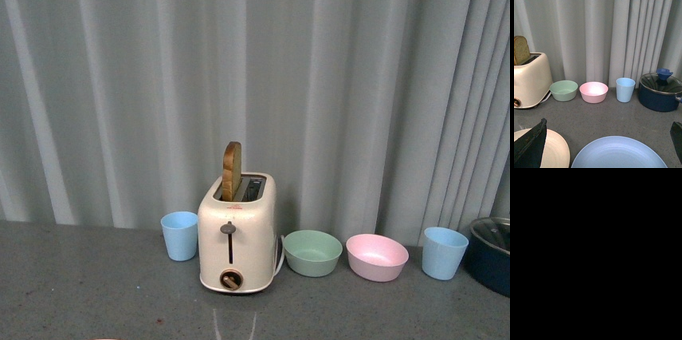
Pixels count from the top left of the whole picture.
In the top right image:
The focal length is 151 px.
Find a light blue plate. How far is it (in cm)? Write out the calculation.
Location: (619, 160)
Opposite edges: (575, 158), (661, 158)
Apparent size = 661 - 575 = 86 px
Physical size ≈ 21.0 cm
Depth = focal length × physical size / apparent size = 151 × 21.0 / 86 = 36.9 cm
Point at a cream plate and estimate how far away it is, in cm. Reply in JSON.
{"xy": [555, 151], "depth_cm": 39.6}
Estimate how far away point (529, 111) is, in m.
0.566
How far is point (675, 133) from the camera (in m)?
0.095
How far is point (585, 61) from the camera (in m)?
0.704
